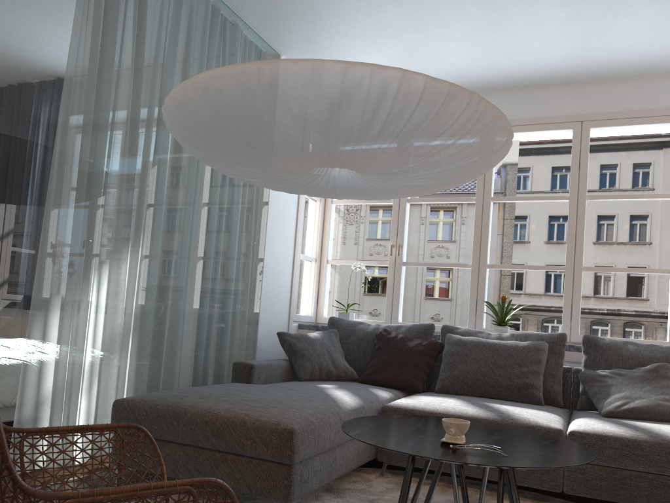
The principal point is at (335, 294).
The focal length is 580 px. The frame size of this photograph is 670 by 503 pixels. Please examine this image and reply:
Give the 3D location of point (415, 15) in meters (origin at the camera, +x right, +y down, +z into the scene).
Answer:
(0.51, -1.75, 3.62)

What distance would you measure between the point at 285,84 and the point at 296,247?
2.85 m

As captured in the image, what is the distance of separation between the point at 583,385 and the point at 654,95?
2.24 meters

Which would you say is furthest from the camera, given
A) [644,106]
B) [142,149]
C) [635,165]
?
[635,165]

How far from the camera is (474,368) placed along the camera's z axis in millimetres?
3657

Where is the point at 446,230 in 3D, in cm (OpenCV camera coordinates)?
(1187, -683, 6159)

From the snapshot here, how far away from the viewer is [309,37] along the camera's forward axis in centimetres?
401

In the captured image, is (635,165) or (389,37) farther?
(635,165)

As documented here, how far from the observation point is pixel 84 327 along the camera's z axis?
276 centimetres

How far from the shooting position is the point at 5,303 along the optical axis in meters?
2.38

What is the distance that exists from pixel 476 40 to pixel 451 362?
84.6 inches

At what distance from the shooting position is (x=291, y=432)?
7.57 ft

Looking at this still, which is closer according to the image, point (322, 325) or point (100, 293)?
point (100, 293)

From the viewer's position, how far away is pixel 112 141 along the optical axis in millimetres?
2861

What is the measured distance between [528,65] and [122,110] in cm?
286

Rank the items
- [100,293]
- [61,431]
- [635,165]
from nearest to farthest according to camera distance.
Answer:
[61,431] → [100,293] → [635,165]

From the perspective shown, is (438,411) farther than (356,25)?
No

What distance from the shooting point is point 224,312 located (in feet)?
12.5

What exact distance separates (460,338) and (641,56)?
2273mm

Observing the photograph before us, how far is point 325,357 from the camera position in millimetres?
3937

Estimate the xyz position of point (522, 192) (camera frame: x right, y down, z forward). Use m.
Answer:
(19.01, -10.35, 58.67)

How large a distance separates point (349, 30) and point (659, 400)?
9.70ft

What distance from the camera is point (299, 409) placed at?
2.62 meters
